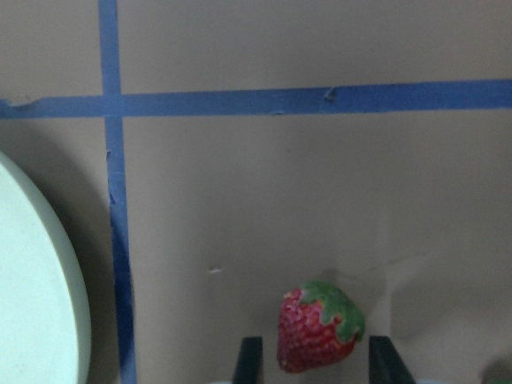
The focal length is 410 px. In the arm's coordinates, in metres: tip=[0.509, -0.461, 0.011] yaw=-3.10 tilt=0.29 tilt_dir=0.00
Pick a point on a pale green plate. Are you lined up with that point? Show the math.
Pale green plate: pixel (44, 304)
Going straight down, the gripper lands at: (315, 361)
Offset right in the image ≈ -0.139 m
Offset up in the image ≈ 0.012 m
Image right, in the arm's axes = (cos(yaw), sin(yaw)) = (cos(-3.10), sin(-3.10)) = (-0.999, -0.042)
Image up, in the arm's axes = (-sin(yaw), cos(yaw)) = (0.042, -0.999)
Move = offset right · image right + offset up · image up = -0.139 · (-0.999, -0.042) + 0.012 · (0.042, -0.999) = (0.139, -0.006) m
New position = tip + move = (0.509, -0.461) + (0.139, -0.006) = (0.648, -0.467) m
Distance to move = √(0.139² + (-0.006)²) = 0.139 m
Lined up (within 0.02 m)? 0.139 ≥ 0.02, so no
